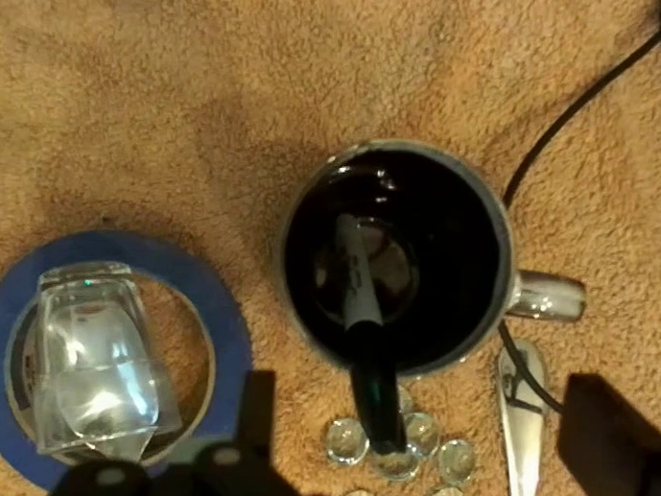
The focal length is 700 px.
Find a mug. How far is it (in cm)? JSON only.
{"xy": [424, 207], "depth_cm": 25.2}
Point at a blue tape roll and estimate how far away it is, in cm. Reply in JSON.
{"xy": [152, 255], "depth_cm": 27.1}
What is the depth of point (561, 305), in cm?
21.9
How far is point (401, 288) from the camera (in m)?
0.29
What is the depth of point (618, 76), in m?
0.28
